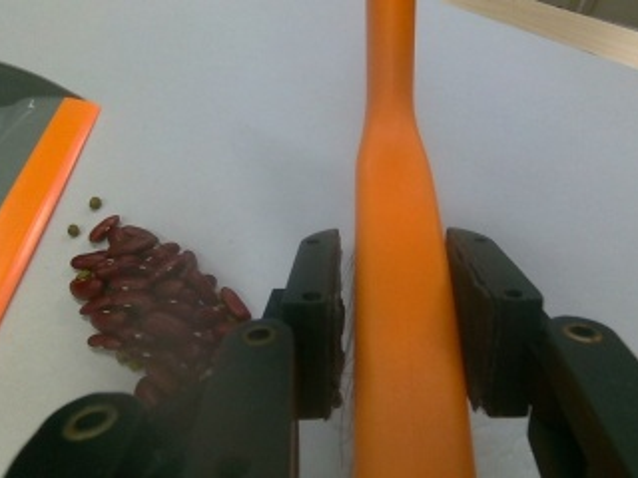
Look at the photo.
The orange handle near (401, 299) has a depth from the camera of 9 cm.
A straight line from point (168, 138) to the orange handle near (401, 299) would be 18 cm long.
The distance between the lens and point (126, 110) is 24 cm.
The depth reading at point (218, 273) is 18 cm.
